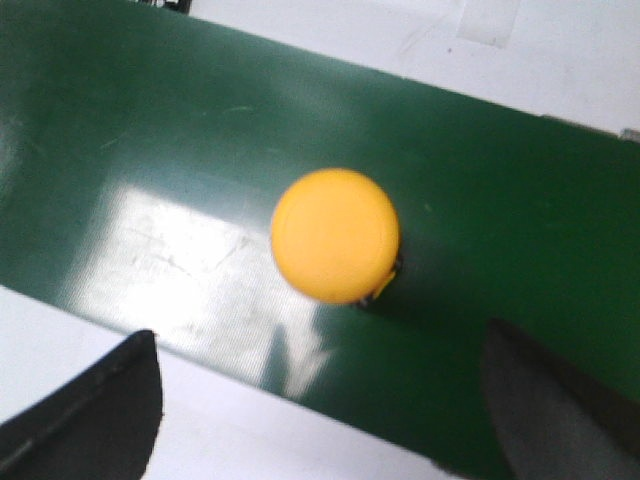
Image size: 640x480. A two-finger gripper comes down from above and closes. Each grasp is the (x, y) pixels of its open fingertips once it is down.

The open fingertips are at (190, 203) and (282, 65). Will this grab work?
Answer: No

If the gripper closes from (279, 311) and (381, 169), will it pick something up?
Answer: Yes

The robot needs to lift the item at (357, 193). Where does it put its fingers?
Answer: [[259, 287], [420, 205]]

